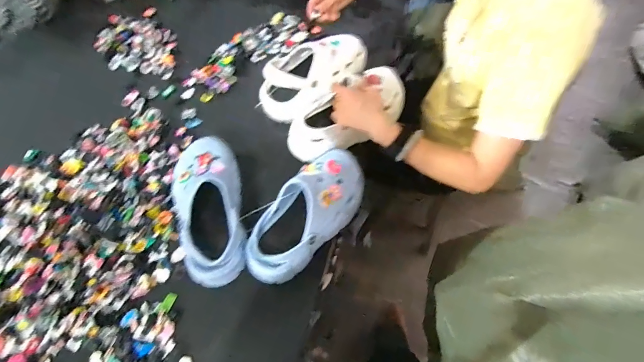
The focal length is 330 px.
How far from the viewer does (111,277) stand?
570 mm

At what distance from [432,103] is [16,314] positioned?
932 millimetres

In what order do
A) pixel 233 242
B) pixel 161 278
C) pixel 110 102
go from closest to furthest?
pixel 233 242
pixel 161 278
pixel 110 102

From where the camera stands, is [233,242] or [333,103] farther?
[333,103]

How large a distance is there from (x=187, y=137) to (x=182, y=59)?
0.771 ft

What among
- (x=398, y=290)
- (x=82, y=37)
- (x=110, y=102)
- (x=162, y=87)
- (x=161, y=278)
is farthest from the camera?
(x=398, y=290)

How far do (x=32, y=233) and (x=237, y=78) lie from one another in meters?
0.509

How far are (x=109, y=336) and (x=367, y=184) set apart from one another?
1.087 m

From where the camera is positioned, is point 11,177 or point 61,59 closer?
point 11,177

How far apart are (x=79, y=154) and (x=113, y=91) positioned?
0.653m

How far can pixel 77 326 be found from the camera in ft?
1.779

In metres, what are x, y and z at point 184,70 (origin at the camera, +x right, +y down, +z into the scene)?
(-0.337, -0.270, 0.811)

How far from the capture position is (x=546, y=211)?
1.463 m

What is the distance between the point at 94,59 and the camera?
3.447 feet

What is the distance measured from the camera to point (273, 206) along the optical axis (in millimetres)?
546

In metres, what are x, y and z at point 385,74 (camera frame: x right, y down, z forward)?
(0.131, -0.221, 0.686)

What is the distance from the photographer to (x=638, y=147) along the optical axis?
61.59 inches

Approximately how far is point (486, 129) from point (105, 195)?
27.30 inches

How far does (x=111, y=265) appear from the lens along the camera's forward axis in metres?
0.573

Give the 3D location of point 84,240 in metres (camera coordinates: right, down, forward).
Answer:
(-0.416, 0.104, 0.583)

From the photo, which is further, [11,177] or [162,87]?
[162,87]

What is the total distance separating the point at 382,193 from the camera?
145.8 cm

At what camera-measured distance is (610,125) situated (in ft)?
5.474
